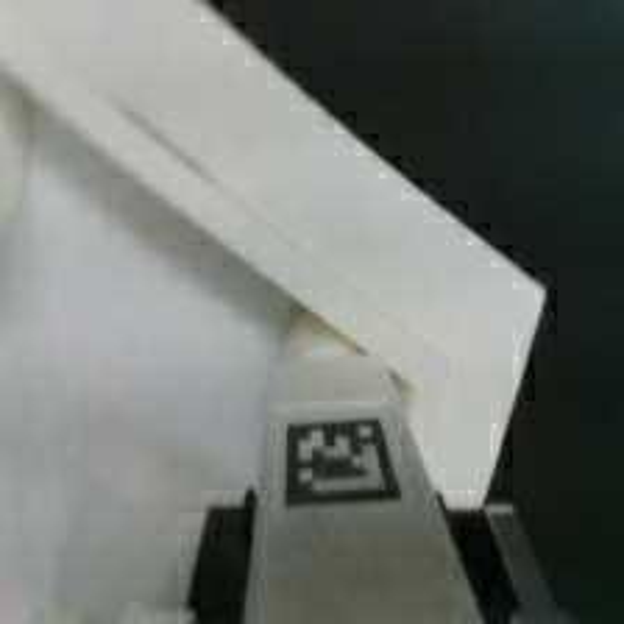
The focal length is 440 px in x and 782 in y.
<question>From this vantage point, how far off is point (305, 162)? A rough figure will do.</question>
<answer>About 11 centimeters</answer>
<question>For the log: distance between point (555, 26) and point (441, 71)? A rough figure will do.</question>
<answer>About 4 centimeters</answer>
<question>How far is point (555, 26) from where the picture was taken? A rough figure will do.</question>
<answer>About 14 centimeters</answer>
